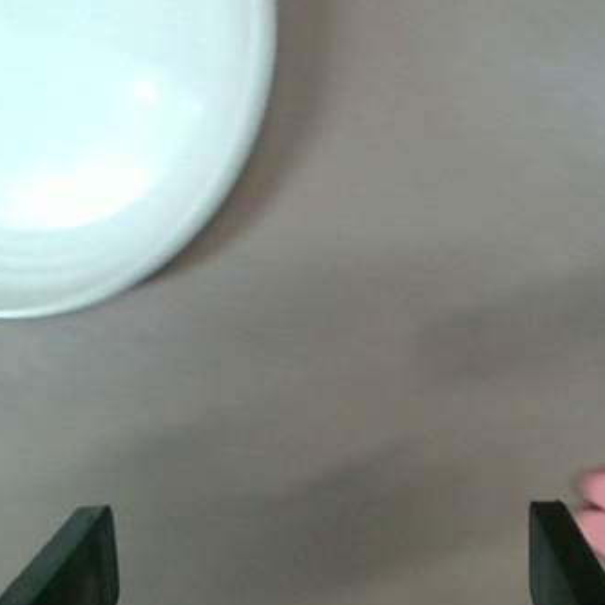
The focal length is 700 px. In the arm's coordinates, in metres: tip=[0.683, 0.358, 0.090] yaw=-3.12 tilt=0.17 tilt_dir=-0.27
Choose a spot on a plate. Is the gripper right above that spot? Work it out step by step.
Plate: pixel (29, 2)
Spot straight below the gripper: (378, 404)
Offset right in the picture: about -0.128 m
Offset up in the picture: about 0.150 m
Picture right, in the arm's axes = (cos(yaw), sin(yaw)) = (cos(-3.12), sin(-3.12)) = (-1.000, -0.022)
Picture up, in the arm's axes = (-sin(yaw), cos(yaw)) = (0.022, -1.000)
Move = offset right * picture right + offset up * picture up = -0.128 * (-1.000, -0.022) + 0.150 * (0.022, -1.000) = (0.131, -0.147) m
Goal = tip + move = (0.683, 0.358) + (0.131, -0.147) = (0.814, 0.211) m
Length of the move = sqrt(0.131^2 + (-0.147)^2) = 0.197 m
Lined up (within 0.02 m)? 0.197 >= 0.02, so no
